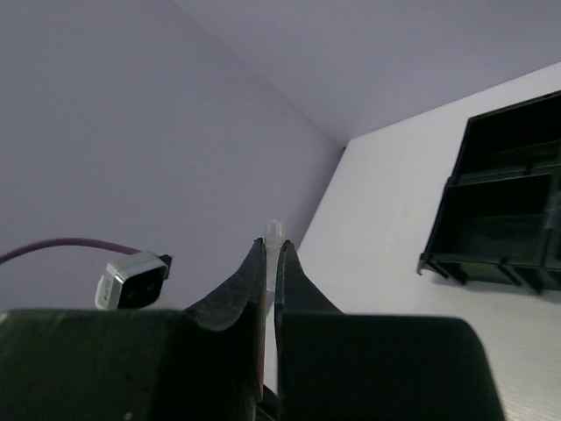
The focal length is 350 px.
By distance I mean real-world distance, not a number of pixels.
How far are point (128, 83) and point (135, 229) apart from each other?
0.311 m

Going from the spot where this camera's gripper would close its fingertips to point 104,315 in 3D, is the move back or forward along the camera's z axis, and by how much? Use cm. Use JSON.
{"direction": "back", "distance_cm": 11.5}

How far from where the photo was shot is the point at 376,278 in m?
0.589

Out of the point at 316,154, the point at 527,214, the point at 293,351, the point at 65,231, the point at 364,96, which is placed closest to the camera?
the point at 293,351

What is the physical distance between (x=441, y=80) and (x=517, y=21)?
0.162 m

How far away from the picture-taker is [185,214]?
2.511 ft

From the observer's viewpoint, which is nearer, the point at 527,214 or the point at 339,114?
the point at 527,214

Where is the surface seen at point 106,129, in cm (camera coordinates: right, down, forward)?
(-37.2, -16.1, 69.9)

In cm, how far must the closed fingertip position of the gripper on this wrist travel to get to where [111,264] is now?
16.8

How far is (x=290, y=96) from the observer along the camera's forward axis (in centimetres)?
92.0

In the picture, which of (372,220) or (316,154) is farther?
(316,154)

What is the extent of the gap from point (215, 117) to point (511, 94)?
1.999ft

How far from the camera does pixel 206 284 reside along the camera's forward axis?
0.762 metres

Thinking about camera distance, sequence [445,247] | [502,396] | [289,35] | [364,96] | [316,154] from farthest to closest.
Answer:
[316,154] → [364,96] → [289,35] → [445,247] → [502,396]

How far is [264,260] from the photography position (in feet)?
0.400

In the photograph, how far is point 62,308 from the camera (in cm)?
62.9

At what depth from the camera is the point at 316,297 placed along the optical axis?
0.087 m

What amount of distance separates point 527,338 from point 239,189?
63.3cm

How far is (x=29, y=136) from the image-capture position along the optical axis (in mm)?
628

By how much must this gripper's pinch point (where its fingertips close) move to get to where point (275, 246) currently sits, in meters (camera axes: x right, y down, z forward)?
(0.001, -0.004, -0.012)

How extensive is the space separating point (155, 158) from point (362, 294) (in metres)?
0.511

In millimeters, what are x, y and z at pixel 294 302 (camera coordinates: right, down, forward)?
(1, 23, 84)

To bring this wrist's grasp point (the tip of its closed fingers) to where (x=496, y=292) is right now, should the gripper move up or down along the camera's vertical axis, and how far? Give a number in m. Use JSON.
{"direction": "down", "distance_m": 0.084}

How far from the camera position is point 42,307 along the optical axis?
61.1cm

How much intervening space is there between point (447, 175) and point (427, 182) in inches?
1.53

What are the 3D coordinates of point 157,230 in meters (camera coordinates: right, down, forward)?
(-0.278, 0.047, 0.730)

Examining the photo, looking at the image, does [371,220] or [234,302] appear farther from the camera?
[371,220]
